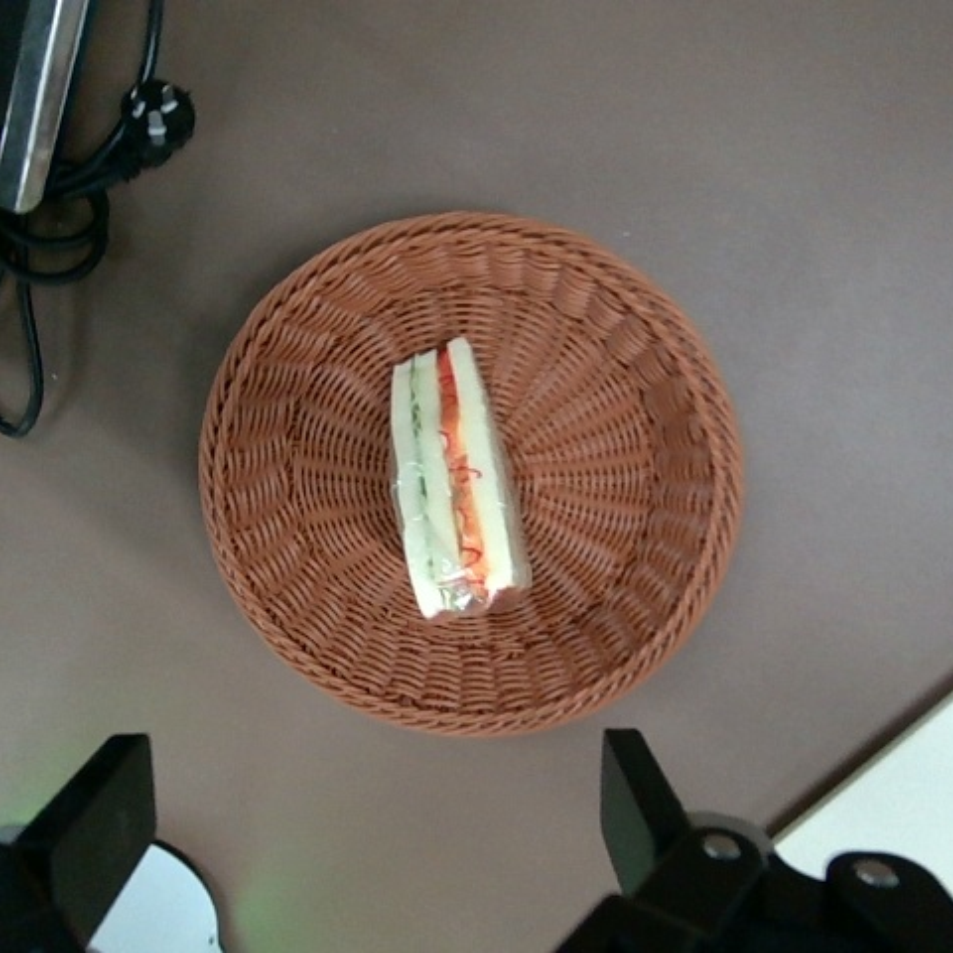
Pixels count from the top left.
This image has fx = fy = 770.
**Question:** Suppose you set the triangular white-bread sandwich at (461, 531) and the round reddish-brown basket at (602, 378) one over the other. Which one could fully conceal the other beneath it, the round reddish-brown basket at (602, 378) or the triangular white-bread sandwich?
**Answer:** The round reddish-brown basket.

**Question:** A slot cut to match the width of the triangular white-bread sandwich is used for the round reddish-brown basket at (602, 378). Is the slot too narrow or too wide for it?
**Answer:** Too narrow.

